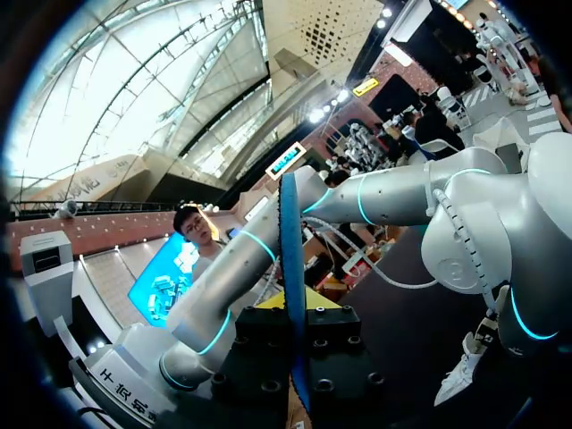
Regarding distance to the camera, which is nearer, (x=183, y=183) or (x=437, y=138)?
(x=437, y=138)

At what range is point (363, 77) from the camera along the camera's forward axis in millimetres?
4854

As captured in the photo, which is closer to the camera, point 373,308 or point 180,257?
point 373,308

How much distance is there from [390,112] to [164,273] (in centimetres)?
683.3

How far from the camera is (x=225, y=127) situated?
5296mm

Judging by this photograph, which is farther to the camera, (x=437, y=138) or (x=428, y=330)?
(x=437, y=138)

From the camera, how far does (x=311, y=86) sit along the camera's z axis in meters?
5.209

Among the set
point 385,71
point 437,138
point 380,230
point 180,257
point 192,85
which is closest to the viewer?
point 180,257

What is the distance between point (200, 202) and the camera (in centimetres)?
630.2

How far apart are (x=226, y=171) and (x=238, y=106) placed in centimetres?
251.7

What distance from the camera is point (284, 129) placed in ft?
21.964

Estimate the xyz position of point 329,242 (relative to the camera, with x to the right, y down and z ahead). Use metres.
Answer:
(0.430, 0.323, 2.653)

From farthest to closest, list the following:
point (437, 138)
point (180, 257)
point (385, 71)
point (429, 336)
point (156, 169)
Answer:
point (385, 71) → point (156, 169) → point (437, 138) → point (180, 257) → point (429, 336)

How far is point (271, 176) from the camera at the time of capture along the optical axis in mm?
7160

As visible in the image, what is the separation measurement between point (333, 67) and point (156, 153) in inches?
241.93

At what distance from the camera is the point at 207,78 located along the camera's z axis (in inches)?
134.26

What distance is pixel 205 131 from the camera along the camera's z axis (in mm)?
4805

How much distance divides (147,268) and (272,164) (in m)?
6.473

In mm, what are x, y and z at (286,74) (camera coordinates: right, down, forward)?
(-426, -4849, 4900)

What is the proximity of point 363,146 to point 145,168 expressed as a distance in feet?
19.098

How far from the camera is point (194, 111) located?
4.012 m

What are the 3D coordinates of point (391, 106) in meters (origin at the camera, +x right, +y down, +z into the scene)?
(3.061, -3.740, 4.847)

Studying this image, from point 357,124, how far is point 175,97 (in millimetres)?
4737
